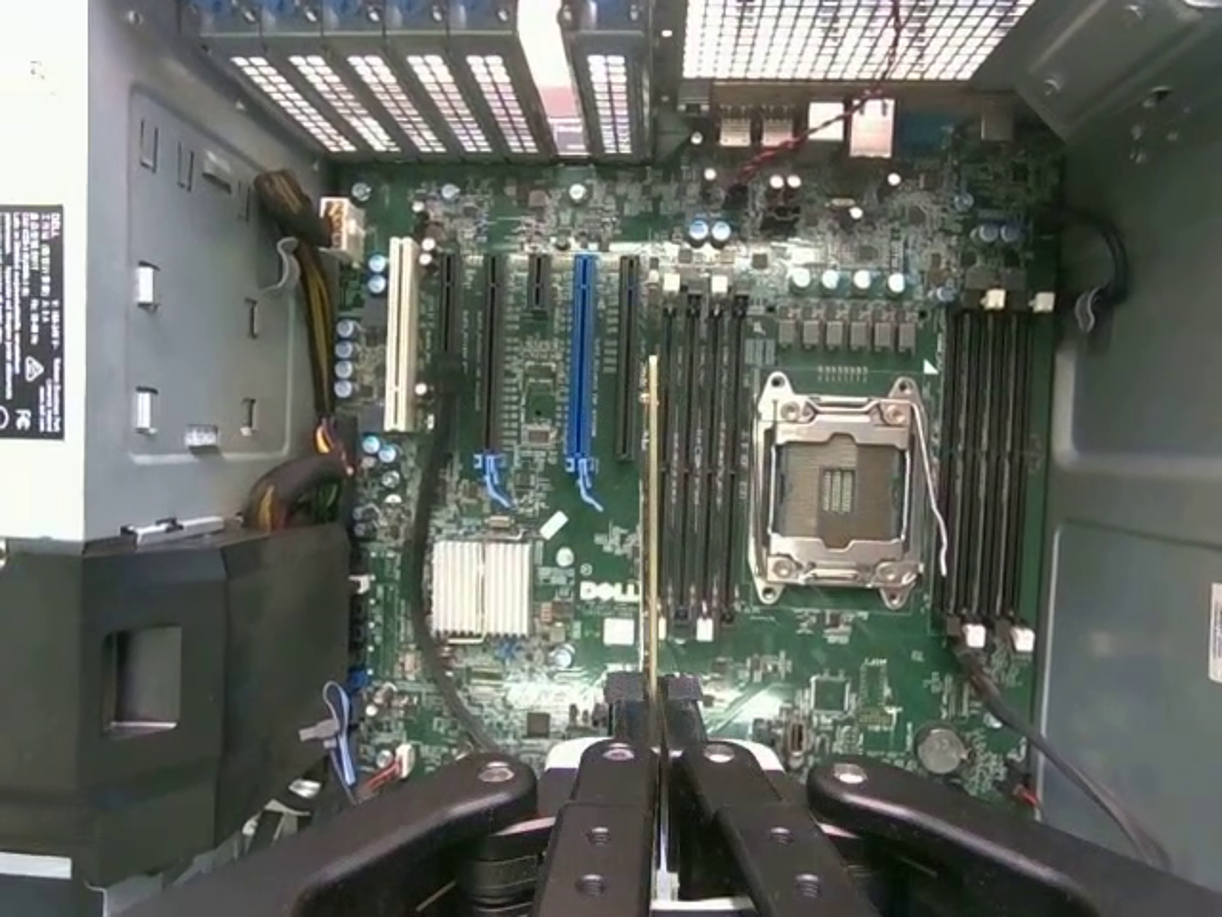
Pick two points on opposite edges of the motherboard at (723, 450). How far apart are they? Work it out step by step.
Actual size ~ 30.3 cm
Endpoints: (363, 437), (1042, 463)
Apparent size = sqrt((1042 - 363)**2 + (463 - 437)**2) = 679 px
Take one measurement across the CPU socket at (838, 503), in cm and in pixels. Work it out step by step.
Actual size ~ 8.3 cm
Endpoints: (835, 584), (843, 395)
Apparent size = sqrt((843 - 835)**2 + (584 - 395)**2) = 189 px
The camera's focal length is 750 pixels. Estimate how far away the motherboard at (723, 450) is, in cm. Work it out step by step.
Depth = focal length * actual size / apparent size = 750 * 30.3 / 679 = 33.5 cm
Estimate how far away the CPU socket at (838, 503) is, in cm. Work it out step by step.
Depth = focal length * actual size / apparent size = 750 * 8.3 / 189 = 32.9 cm
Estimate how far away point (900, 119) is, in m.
0.31
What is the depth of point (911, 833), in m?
0.09
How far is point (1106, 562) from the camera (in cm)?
28.7
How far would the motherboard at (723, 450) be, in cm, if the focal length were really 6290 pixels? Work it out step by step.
Depth = focal length * actual size / apparent size = 6290 * 30.3 / 679 = 280.7 cm
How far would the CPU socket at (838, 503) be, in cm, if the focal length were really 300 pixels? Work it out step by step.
Depth = focal length * actual size / apparent size = 300 * 8.3 / 189 = 13.2 cm
